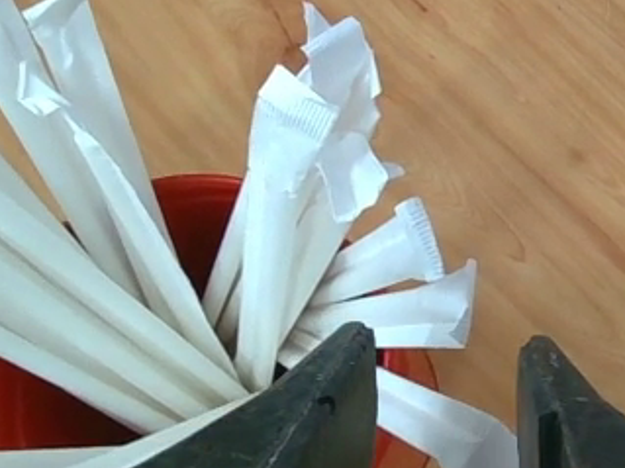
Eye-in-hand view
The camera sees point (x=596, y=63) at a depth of 37.5 centimeters.
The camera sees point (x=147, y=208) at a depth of 21.5 centimeters.
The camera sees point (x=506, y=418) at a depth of 34.3 centimeters.
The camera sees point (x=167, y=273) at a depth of 22.2 centimeters.
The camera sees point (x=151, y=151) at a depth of 41.1 centimeters.
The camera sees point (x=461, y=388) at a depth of 35.0 centimeters.
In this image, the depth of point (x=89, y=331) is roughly 21.7 centimeters.
